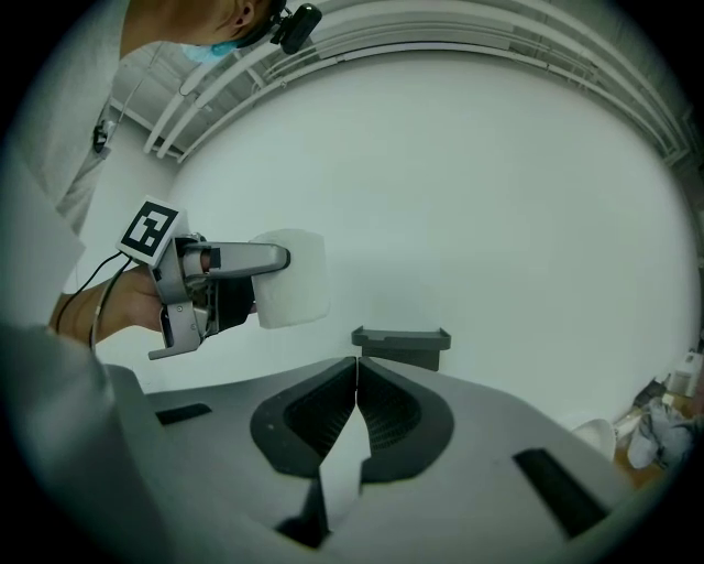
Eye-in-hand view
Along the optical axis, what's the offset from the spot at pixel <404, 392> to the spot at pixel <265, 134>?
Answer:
55.8 centimeters
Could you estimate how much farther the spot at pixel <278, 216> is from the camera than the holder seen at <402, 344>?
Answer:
22.5 centimeters
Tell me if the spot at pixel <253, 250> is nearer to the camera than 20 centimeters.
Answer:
yes
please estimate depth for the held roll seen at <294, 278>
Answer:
17.5 centimeters
